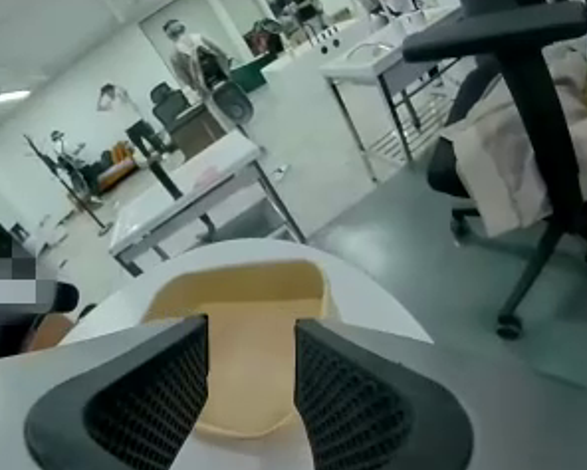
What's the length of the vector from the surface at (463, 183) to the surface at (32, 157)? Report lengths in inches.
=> 244.8
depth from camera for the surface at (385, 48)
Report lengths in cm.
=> 125.0
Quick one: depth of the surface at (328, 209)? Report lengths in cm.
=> 190.2
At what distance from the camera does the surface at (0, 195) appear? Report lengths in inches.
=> 151.8
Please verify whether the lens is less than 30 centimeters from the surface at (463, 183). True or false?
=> false
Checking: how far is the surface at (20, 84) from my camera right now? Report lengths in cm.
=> 330.7
